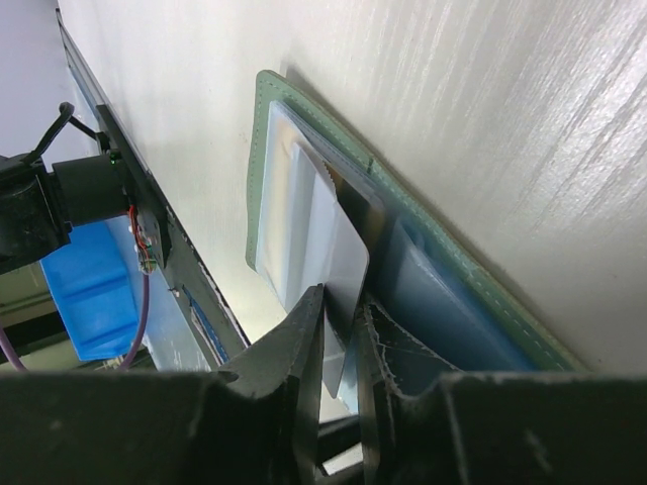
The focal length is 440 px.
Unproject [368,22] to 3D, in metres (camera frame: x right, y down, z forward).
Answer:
(0.012, -0.058, 0.114)

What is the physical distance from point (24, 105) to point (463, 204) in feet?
2.381

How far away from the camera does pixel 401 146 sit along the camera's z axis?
117mm

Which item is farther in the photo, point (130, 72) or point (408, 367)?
point (130, 72)

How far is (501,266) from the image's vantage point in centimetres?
10.1

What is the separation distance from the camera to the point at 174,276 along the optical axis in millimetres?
412

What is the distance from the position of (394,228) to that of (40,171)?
381 millimetres

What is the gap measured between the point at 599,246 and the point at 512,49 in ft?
0.137

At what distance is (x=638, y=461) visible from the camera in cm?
2.9

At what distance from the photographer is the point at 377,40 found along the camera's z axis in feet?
0.372

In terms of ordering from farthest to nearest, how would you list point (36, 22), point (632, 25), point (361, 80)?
point (36, 22) → point (361, 80) → point (632, 25)

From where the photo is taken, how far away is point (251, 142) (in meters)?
0.179

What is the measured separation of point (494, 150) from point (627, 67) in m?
0.029

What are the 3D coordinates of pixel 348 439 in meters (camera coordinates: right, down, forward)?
(0.008, 0.060, 0.133)

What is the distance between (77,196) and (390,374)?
1.353 feet

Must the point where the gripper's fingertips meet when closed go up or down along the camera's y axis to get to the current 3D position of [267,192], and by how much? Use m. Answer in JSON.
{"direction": "up", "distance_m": 0.037}

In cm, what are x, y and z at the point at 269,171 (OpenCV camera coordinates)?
(-2.0, -2.7, 16.6)

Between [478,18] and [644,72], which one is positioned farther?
[478,18]

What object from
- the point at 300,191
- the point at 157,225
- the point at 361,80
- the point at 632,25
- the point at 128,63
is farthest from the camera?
the point at 157,225

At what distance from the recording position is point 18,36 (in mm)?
579

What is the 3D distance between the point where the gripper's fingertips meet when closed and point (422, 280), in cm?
4.1

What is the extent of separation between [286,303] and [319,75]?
9.2 centimetres

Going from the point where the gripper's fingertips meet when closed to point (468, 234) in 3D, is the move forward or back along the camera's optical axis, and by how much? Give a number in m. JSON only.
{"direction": "back", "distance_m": 0.043}

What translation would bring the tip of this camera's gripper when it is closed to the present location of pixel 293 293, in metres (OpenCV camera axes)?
(-0.017, 0.003, 0.025)

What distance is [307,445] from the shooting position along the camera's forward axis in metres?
0.086

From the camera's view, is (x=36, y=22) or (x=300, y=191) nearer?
(x=300, y=191)

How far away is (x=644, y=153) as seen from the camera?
0.070 m
